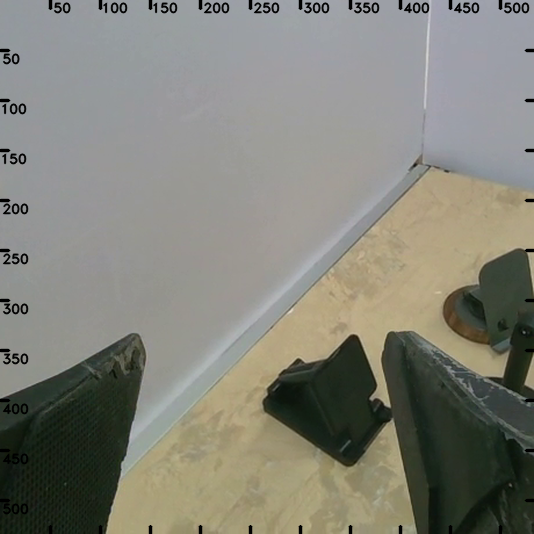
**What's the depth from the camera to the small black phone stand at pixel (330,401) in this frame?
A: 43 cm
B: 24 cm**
A

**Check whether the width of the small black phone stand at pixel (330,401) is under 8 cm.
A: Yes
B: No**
B

